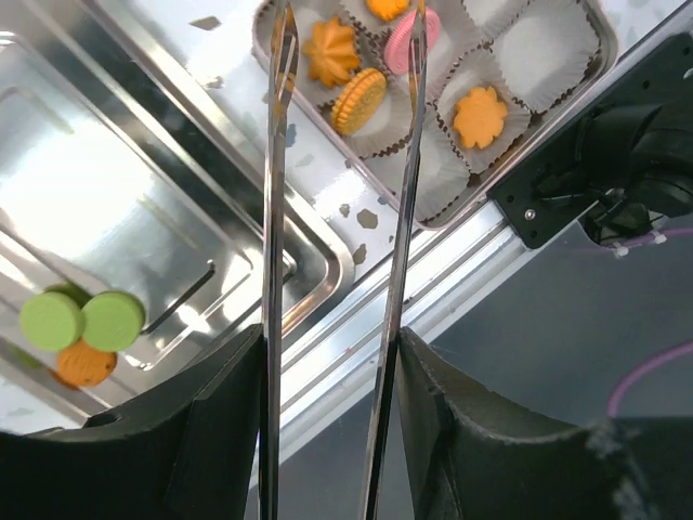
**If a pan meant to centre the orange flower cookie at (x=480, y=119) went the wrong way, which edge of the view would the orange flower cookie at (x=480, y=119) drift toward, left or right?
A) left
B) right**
B

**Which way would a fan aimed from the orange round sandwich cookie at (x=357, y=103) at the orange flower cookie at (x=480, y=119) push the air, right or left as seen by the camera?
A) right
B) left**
A

